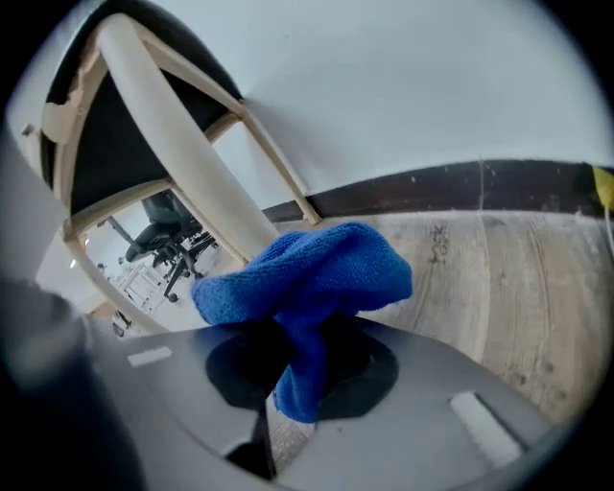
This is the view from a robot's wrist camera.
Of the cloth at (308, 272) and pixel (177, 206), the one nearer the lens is the cloth at (308, 272).
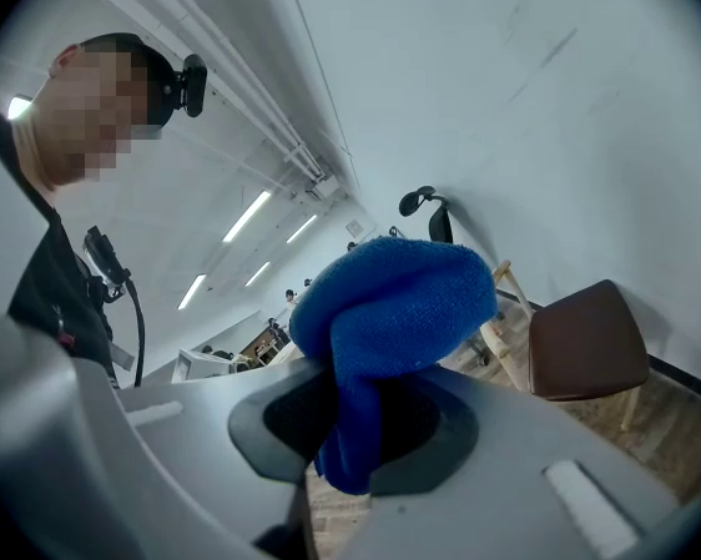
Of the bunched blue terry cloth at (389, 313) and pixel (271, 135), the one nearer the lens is the bunched blue terry cloth at (389, 313).
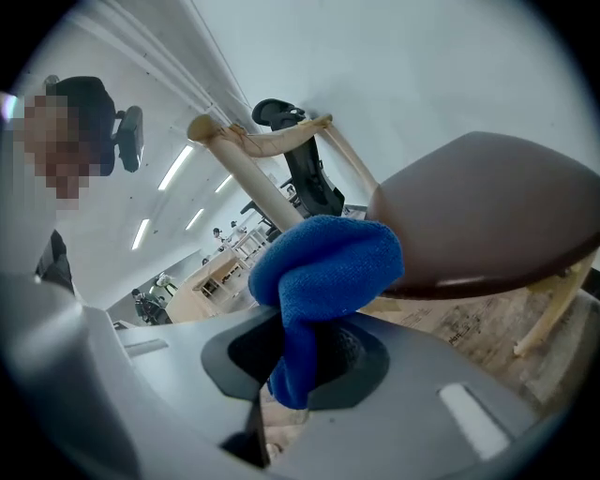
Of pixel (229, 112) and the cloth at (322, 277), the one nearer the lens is the cloth at (322, 277).
